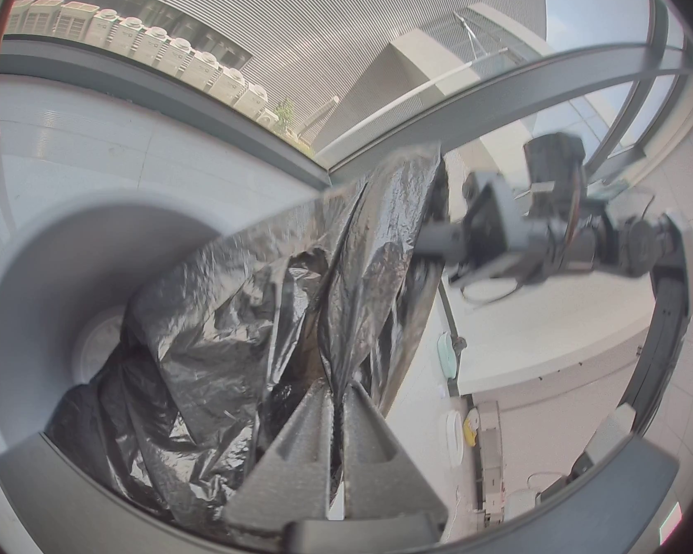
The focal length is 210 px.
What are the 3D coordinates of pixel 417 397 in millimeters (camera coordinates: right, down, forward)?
(384, 639, 1030)

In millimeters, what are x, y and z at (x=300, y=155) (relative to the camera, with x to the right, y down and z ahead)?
(-157, -426, 674)

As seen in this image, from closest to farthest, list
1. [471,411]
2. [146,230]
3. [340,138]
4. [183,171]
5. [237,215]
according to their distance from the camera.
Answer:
[146,230], [183,171], [237,215], [340,138], [471,411]

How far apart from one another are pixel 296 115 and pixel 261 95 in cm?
12.9

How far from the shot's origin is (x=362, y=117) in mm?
621

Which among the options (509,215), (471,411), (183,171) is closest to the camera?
(509,215)

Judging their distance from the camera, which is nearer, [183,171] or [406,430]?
[183,171]

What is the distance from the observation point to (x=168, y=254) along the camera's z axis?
28.9cm

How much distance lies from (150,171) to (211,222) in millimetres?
163

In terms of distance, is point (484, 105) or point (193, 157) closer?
point (193, 157)

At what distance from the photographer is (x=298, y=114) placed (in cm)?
53.8

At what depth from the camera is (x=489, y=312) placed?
249.8cm

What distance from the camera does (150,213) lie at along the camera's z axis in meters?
0.27

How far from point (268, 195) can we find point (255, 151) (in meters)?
0.14

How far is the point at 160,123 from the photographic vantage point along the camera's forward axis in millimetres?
299

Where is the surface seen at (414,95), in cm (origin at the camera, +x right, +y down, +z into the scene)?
(23.8, -60.4, 56.3)

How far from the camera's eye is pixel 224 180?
0.43 meters

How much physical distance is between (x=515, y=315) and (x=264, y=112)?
310.1 centimetres

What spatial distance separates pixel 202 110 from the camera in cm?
35.2

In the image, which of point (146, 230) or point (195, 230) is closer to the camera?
point (146, 230)

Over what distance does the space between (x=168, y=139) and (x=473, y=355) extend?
2.86 metres

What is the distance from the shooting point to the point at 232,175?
0.46m

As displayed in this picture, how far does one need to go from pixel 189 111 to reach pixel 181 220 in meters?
0.28
